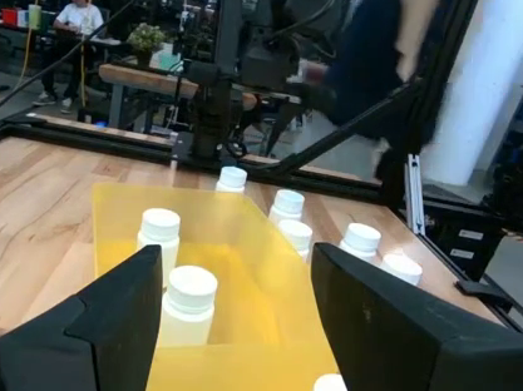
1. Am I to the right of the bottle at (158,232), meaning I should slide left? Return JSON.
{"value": true}
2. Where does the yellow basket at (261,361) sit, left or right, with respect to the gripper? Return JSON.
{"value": "right"}
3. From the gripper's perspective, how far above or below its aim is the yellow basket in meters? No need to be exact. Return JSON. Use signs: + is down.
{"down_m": 0.14}
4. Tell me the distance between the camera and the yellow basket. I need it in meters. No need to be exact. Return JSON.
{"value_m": 0.26}
